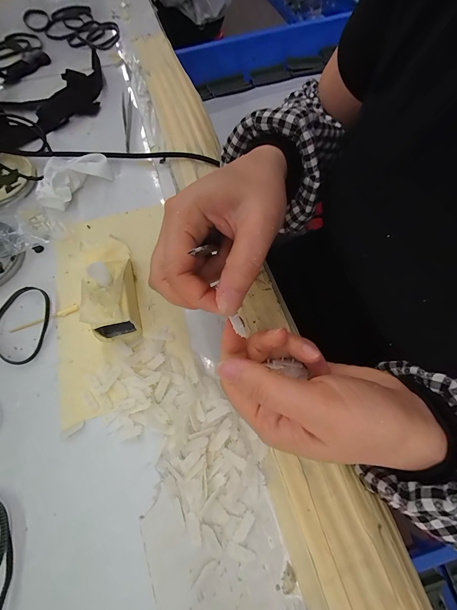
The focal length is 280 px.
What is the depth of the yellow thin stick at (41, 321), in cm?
24.3
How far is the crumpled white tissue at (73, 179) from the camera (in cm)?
29.7
